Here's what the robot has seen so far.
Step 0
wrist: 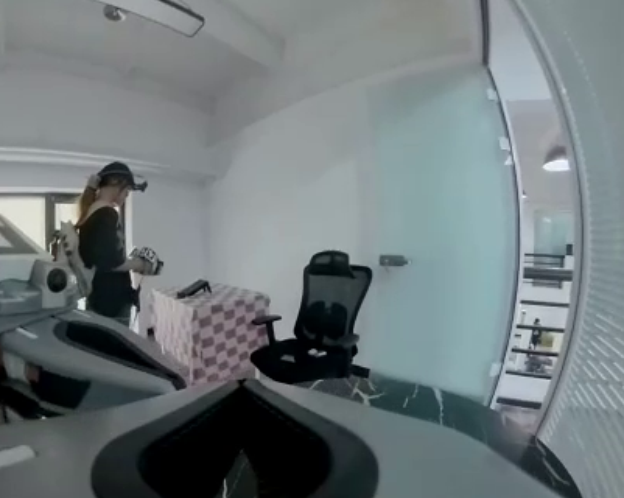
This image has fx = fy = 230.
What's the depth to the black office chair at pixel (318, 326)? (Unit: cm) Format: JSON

{"estimate_cm": 163}

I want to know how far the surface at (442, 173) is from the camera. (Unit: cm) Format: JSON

{"estimate_cm": 161}

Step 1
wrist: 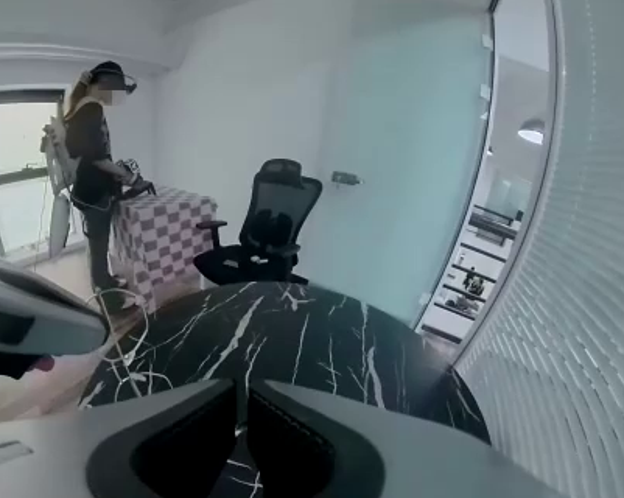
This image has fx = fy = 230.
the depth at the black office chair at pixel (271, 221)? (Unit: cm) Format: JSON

{"estimate_cm": 161}

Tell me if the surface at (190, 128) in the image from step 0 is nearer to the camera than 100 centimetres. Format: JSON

{"estimate": false}

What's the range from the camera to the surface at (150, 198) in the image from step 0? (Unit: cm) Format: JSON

{"estimate_cm": 236}

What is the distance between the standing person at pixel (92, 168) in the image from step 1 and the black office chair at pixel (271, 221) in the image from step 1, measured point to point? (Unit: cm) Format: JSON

{"estimate_cm": 124}

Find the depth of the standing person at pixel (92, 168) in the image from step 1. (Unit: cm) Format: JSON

{"estimate_cm": 97}

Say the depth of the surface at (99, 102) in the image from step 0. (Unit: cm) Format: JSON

{"estimate_cm": 156}

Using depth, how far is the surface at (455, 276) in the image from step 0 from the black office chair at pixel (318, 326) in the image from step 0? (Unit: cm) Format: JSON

{"estimate_cm": 100}

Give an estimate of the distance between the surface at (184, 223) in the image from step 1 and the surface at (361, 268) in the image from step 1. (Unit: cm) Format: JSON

{"estimate_cm": 135}

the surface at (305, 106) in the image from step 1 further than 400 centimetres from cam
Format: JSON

{"estimate": false}

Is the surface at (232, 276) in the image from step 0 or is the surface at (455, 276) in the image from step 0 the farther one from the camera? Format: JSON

{"estimate": "surface at (232, 276) in the image from step 0"}

